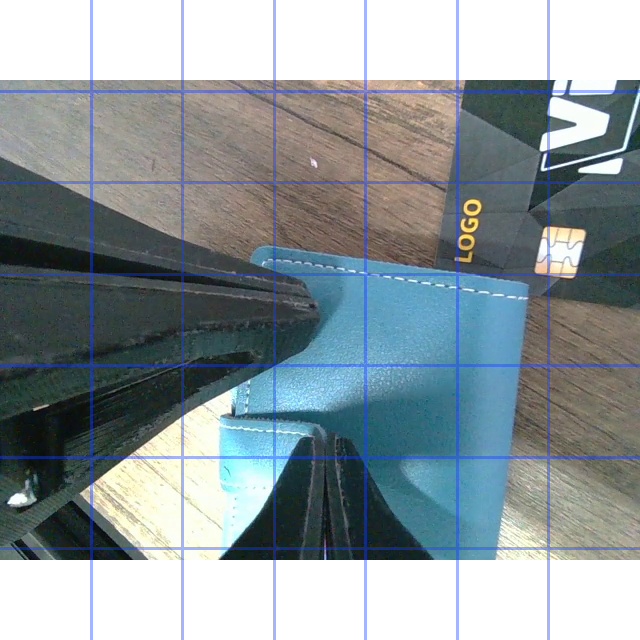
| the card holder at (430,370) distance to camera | 87 millimetres |
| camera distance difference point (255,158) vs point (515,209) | 24 millimetres |
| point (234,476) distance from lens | 107 millimetres |
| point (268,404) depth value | 102 millimetres |
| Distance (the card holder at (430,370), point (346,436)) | 26 millimetres |
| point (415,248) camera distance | 101 millimetres |
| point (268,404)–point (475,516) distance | 56 millimetres |
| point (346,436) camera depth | 95 millimetres |
